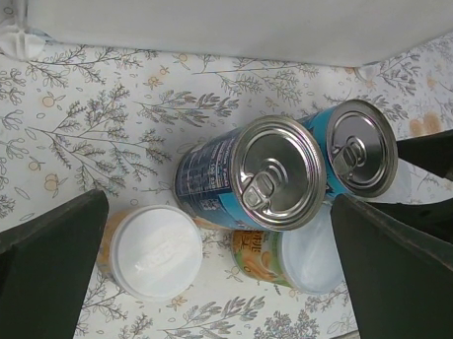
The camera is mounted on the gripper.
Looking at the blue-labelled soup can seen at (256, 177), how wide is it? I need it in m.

0.075 m.

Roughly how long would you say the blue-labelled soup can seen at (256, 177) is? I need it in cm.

13.1 cm.

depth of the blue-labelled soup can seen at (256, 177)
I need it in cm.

27.4 cm.

